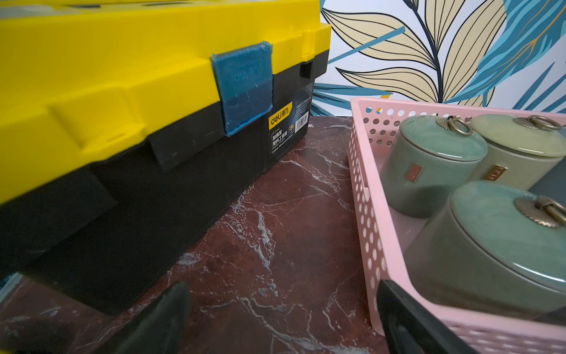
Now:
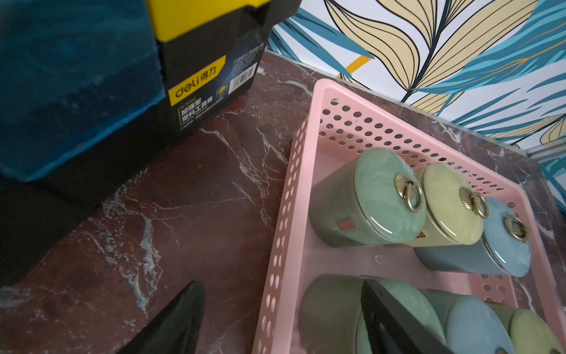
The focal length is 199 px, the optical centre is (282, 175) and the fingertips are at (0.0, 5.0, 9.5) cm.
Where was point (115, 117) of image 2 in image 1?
[257, 111]
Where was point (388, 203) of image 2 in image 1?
[439, 135]
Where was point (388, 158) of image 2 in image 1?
[427, 119]
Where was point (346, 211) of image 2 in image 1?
[408, 160]
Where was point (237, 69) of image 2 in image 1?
[298, 113]
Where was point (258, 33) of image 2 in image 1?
[307, 88]
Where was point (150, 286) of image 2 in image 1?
[269, 252]
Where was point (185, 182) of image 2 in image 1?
[278, 190]
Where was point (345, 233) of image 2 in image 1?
[416, 182]
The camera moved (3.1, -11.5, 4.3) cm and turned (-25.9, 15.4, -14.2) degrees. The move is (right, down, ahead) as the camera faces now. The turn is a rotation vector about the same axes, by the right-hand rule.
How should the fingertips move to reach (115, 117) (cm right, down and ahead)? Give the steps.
Match in image 1: (257, 111)
Lens distortion: small
Corrected for the turn = (257, 111) rotated by (25.9, -15.4, 14.2) degrees = (219, -41)
Shift in y = -41 - 117 = -158 px
Pixels from centre = -41 - 175 = -216 px
Depth = (focal length · move down - pixels from centre · move ahead) / shift = (199 · (-11.5) - (-216) · 4.3) / (-158) = (-2288.5 - (-928.8)) / (-158) = -1359.7 / (-158) = 8.6 cm
Right of the camera = (x - centre x) · depth / focal length = (115 - 282) · 8.6 / 199 = -7.2 cm
Down from the camera = (y - centre y) · depth / focal length = (117 - 175) · 8.6 / 199 = -2.5 cm
From the fingertips = (right, down, depth) - fingertips = (-7.2, -2.5, 8.6) - (0.0, 5.0, 9.5) = (-7.2, -7.5, -0.9) cm
Between the fingers? no
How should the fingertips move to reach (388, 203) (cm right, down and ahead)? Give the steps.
Match in image 1: (439, 135)
Lens distortion: small
Corrected for the turn = (439, 135) rotated by (25.9, -15.4, 14.2) degrees = (397, 79)
Shift in y = 79 - 203 = -124 px
Pixels from centre = 79 - 175 = -96 px
Depth = (focal length · move down - pixels from centre · move ahead) / shift = (199 · (-11.5) - (-96) · 4.3) / (-124) = (-2288.5 - (-412.8)) / (-124) = -1875.7 / (-124) = 15.1 cm
Right of the camera = (x - centre x) · depth / focal length = (388 - 282) · 15.1 / 199 = 8.0 cm
Down from the camera = (y - centre y) · depth / focal length = (203 - 175) · 15.1 / 199 = 2.1 cm
From the fingertips = (right, down, depth) - fingertips = (8.0, 2.1, 15.1) - (0.0, 5.0, 9.5) = (8.0, -2.9, 5.6) cm
Between the fingers? no
